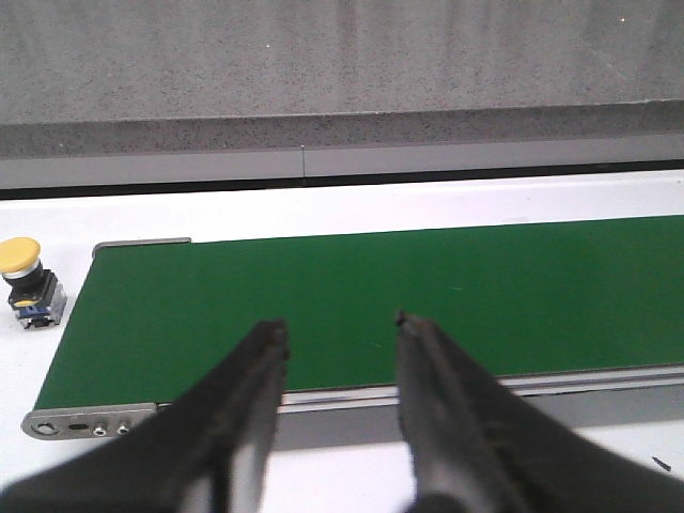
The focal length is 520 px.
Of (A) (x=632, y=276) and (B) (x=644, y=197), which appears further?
(B) (x=644, y=197)

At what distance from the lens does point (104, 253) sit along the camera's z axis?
42.6cm

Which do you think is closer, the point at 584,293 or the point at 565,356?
the point at 565,356

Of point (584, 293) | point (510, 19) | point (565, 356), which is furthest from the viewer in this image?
point (510, 19)

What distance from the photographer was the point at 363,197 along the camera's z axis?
1.967 ft

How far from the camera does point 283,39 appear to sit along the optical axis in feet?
2.32

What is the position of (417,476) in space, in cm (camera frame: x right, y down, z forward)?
(1.5, 4.9, 10.6)

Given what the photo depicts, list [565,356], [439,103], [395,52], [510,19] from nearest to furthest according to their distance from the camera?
1. [565,356]
2. [439,103]
3. [395,52]
4. [510,19]

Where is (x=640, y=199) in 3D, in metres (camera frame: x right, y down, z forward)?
(0.335, -0.038, 0.595)

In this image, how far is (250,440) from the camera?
0.09 m

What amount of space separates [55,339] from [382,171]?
0.37m

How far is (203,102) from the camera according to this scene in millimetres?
567

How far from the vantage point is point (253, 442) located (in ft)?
0.30

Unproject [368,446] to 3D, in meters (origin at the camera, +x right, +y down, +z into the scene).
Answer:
(0.018, 0.152, 0.374)

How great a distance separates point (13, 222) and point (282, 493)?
16.51 inches

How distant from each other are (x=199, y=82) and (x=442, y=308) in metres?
0.40

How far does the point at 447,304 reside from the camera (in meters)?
0.39

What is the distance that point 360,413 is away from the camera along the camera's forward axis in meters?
0.39

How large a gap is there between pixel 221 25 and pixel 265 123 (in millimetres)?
280

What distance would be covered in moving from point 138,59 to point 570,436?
2.251 ft

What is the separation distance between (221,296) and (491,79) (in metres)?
0.41

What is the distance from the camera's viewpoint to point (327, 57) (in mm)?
662
